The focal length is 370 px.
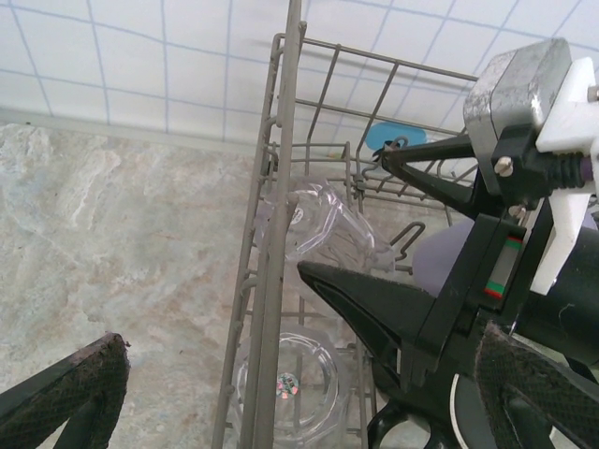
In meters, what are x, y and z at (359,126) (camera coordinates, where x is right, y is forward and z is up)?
(0.082, 0.491, 0.133)

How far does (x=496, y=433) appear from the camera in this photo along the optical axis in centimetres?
8.7

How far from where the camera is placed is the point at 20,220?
359 mm

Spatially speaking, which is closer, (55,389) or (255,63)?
(55,389)

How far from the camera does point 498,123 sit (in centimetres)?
11.5

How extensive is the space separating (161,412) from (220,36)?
1.209 feet

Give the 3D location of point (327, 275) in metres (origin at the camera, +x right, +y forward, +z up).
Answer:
(0.014, 0.177, -0.024)

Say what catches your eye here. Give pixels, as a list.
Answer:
- lavender cup (439,255)

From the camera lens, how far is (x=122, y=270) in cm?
35.0

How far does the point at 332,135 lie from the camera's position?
1.647ft

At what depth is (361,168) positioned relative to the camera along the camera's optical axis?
491mm

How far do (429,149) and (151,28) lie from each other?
13.05 inches

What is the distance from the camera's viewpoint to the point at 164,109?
468 millimetres

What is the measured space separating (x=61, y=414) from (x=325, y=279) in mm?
123

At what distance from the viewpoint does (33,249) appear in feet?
1.130

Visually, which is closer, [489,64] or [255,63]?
[489,64]

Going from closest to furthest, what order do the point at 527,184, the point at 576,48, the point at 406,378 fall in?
the point at 527,184 → the point at 406,378 → the point at 576,48

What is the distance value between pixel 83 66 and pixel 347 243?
39.1 cm
